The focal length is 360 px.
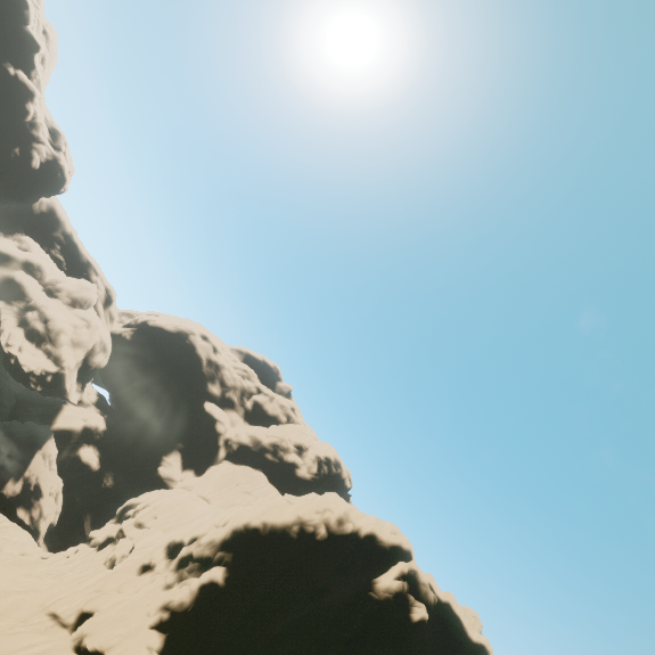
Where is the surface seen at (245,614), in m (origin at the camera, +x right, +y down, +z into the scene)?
(-6.01, 20.99, 27.78)

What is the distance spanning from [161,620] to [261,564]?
294 inches

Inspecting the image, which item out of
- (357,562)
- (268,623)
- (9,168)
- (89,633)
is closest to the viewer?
(89,633)

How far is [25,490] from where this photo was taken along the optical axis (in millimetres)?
60948

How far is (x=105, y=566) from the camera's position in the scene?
38512mm

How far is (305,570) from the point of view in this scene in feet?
98.0

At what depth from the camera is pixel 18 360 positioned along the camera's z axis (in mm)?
62379

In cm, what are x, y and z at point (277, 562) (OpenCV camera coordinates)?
(-391, 1827, 2941)

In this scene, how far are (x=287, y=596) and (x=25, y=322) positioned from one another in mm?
71625

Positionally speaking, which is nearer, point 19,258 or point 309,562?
point 309,562

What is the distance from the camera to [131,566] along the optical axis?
33.0 meters

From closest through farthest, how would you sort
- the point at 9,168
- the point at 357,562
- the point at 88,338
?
1. the point at 357,562
2. the point at 9,168
3. the point at 88,338

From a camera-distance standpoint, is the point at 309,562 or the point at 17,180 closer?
the point at 309,562

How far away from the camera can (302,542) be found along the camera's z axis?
3043 centimetres

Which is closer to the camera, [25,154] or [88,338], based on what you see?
[25,154]

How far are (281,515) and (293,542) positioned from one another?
2249 mm

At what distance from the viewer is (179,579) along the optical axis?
3035 centimetres

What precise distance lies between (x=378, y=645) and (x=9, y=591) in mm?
26175

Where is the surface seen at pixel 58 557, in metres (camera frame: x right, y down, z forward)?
(-30.93, 26.32, 43.48)

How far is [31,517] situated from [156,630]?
50470 mm

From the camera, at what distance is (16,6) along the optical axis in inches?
1876

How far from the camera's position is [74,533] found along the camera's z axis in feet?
270

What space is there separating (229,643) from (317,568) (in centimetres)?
757
